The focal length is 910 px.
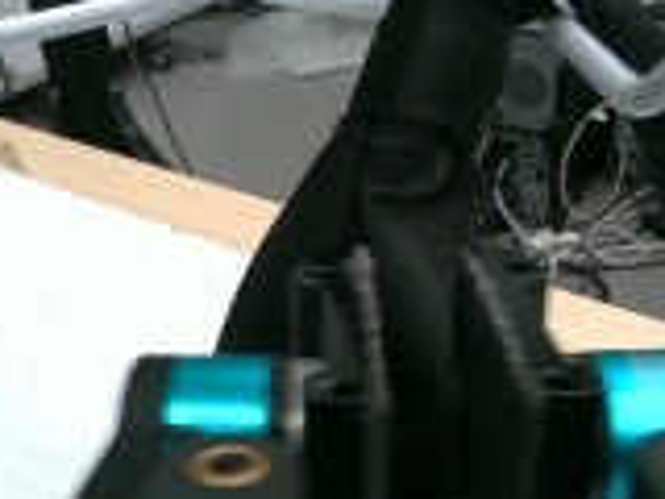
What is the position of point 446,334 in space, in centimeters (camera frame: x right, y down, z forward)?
(1.3, 0.9, 10.0)

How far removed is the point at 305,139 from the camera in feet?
6.91

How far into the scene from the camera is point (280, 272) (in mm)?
120

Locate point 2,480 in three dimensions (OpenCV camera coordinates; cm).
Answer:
(-12.5, 8.7, 33.5)

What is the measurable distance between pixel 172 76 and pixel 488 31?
2475 millimetres

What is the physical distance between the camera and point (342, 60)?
8.180ft

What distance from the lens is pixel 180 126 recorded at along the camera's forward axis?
2220 millimetres

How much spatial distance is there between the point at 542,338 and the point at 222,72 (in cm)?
247.0

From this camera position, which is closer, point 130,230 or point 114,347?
point 114,347

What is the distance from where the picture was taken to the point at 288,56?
2545mm

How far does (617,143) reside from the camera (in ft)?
5.34

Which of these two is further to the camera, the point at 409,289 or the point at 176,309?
the point at 176,309

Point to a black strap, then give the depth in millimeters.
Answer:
[438, 168], 108 millimeters

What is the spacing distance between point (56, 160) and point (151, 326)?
0.24 m

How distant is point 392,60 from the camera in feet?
0.36

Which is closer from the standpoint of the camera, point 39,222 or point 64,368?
point 64,368

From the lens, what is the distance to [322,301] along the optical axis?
9.7cm
